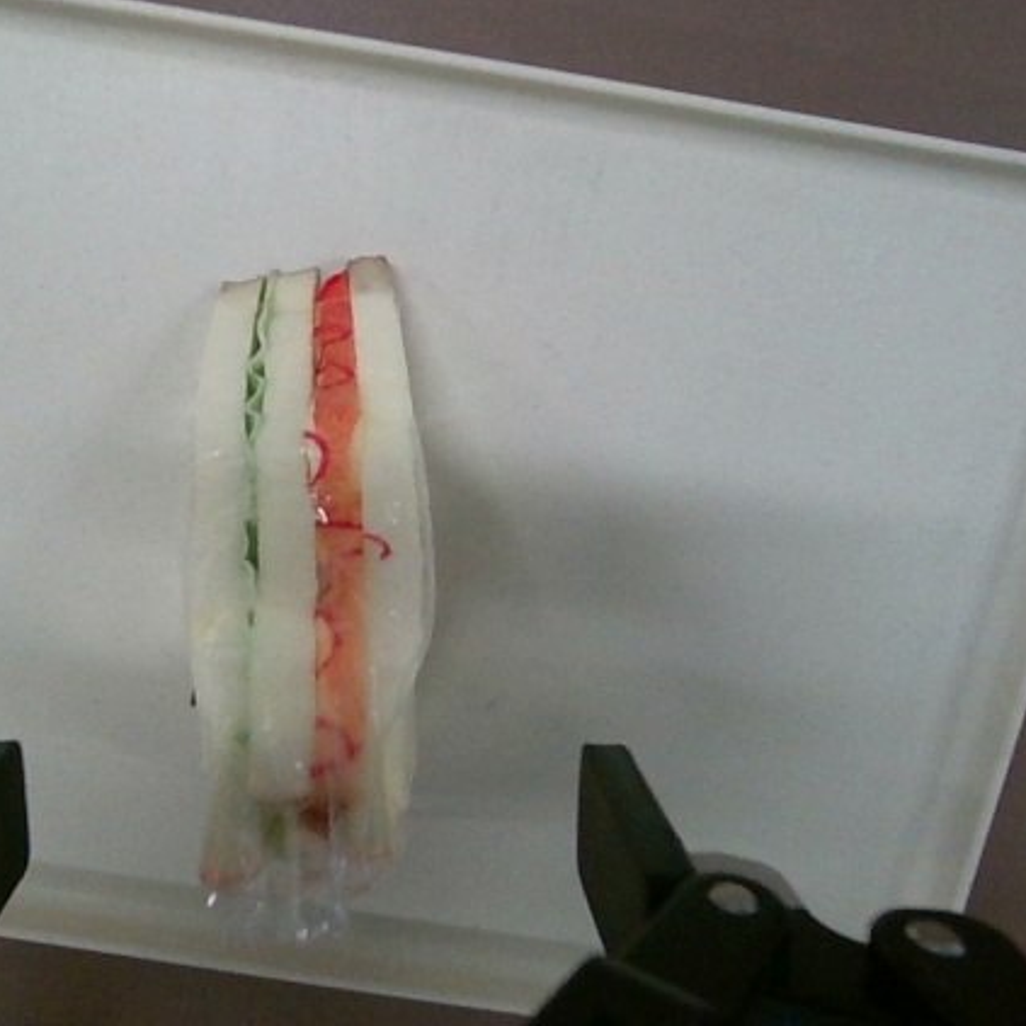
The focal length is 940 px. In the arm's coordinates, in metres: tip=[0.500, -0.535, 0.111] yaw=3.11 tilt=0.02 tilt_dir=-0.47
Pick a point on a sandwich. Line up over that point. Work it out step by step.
Sandwich: at (309, 590)
Going straight down, the gripper lands at: (315, 730)
Offset right in the image ~ -0.003 m
Offset up in the image ~ 0.020 m
Image right, in the arm's axes = (cos(yaw), sin(yaw)) = (cos(3.11), sin(3.11)) = (-1.000, 0.032)
Image up, in the arm's axes = (-sin(yaw), cos(yaw)) = (-0.032, -1.000)
Move = offset right * image right + offset up * image up = -0.003 * (-1.000, 0.032) + 0.020 * (-0.032, -1.000) = (0.002, -0.020) m
Target = tip + move = (0.500, -0.535) + (0.002, -0.020) = (0.502, -0.555) m
Length of the move = sqrt(0.002**2 + (-0.020)**2) = 0.02010 m
Lined up to begin with (within 0.02 m)? 0.02010 >= 0.02, so no
